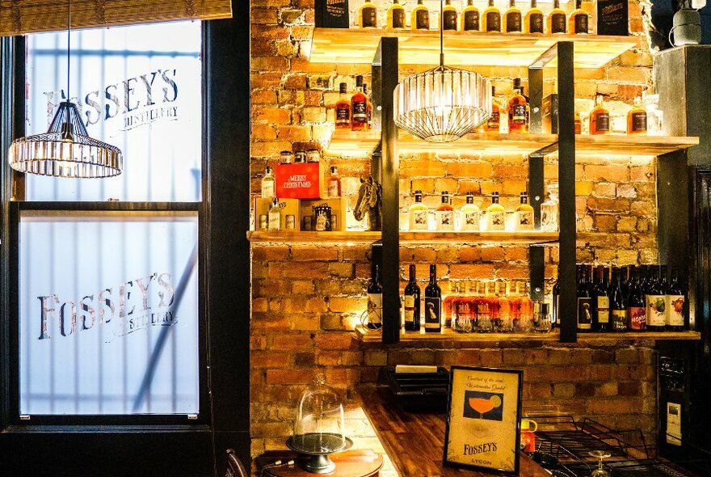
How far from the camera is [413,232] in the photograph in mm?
2682

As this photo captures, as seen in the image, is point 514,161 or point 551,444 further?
point 514,161

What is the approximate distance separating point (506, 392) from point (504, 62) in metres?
1.79

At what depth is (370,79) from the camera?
3068 millimetres

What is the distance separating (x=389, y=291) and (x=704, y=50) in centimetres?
194

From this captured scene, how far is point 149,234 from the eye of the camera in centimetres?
308

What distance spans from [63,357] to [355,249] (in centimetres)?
162

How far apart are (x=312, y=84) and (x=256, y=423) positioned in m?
1.75

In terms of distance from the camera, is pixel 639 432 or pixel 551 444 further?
pixel 639 432

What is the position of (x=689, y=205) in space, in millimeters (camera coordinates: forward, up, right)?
(2867, 159, 1625)

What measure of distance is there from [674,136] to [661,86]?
1.05 feet

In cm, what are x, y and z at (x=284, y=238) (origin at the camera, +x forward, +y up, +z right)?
(268, 0, -32)

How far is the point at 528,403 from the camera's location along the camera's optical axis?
3.03 metres

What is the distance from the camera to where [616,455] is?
254 centimetres

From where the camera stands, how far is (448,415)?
6.57ft

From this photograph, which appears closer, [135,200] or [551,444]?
[551,444]

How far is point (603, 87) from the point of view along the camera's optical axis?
3115 mm

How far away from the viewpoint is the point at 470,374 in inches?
79.8

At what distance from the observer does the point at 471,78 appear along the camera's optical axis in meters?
2.17

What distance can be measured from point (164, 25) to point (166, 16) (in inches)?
4.3

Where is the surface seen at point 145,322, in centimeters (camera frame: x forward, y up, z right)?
(308, -44, -109)
